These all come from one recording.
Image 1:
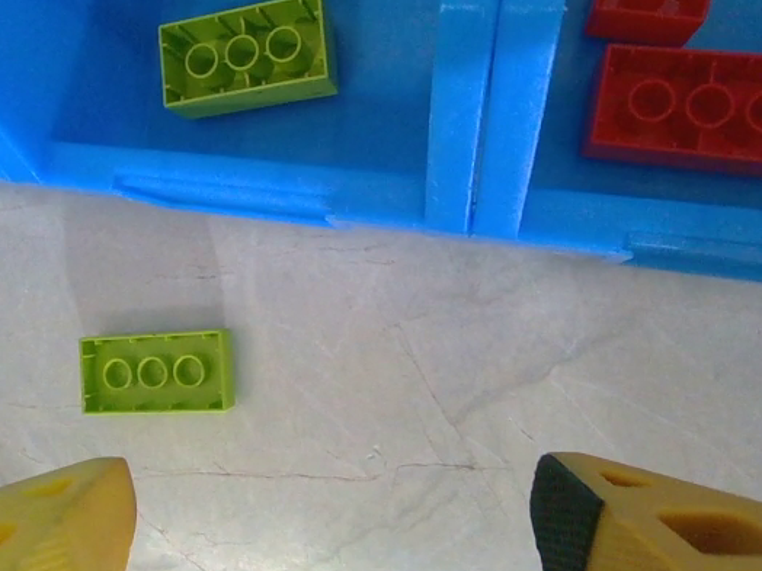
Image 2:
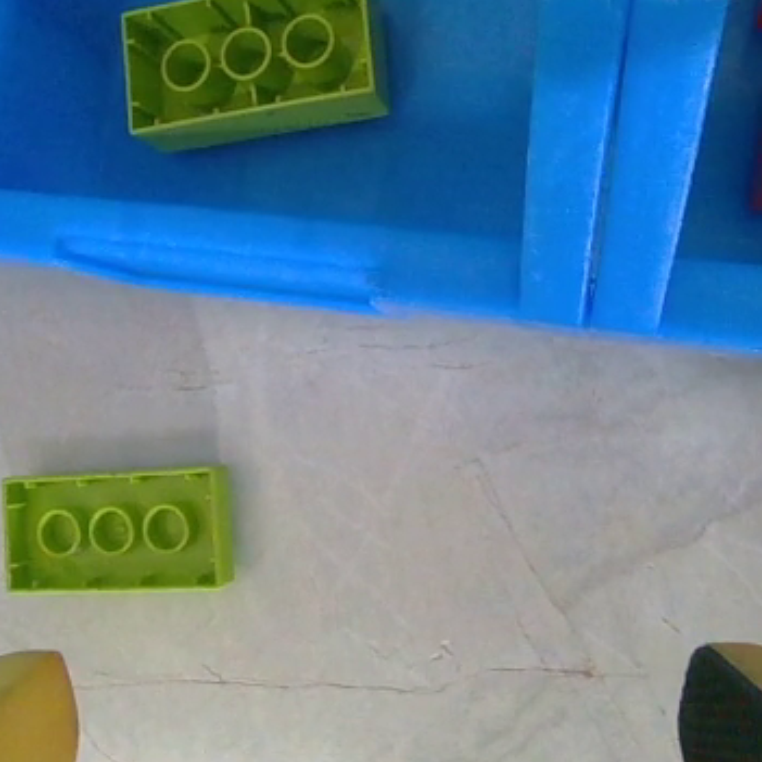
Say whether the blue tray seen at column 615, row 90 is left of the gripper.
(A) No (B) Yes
A
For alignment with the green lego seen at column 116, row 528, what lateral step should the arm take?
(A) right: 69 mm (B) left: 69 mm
B
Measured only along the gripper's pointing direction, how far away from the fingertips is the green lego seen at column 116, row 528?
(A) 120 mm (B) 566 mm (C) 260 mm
A
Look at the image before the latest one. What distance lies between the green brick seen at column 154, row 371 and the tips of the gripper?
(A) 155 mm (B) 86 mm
A
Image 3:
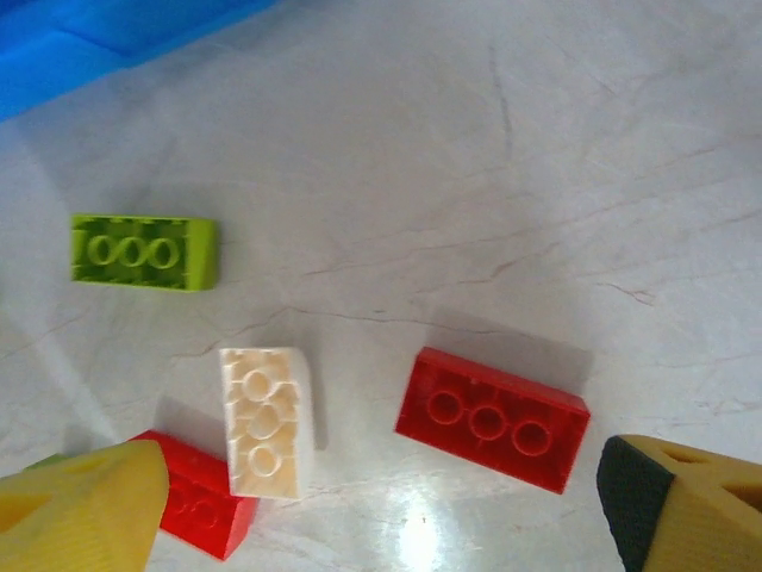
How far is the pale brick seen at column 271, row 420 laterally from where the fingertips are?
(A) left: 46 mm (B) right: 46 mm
A
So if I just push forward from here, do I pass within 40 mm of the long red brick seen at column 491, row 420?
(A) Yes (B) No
B
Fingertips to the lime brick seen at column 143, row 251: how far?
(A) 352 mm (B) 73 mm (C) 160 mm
C
